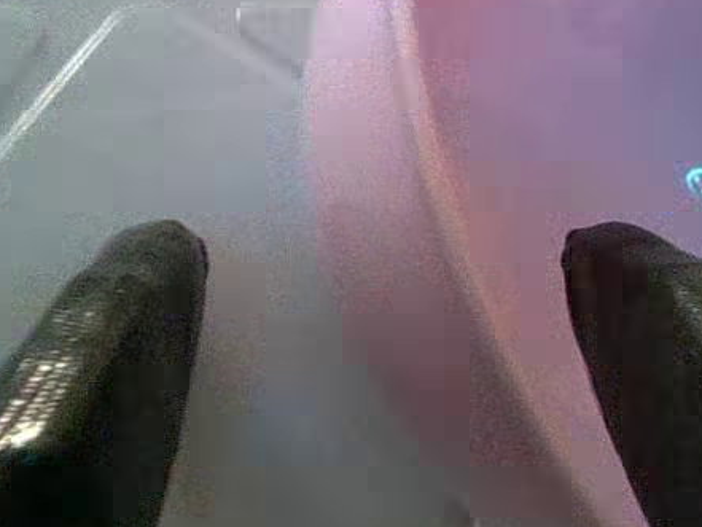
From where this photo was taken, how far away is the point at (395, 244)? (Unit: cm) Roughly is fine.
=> About 8 centimeters.
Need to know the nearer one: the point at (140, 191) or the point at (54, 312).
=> That's the point at (54, 312).
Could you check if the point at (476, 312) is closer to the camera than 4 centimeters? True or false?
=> False.
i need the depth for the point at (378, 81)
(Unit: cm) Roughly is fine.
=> Depth: 7 centimeters.
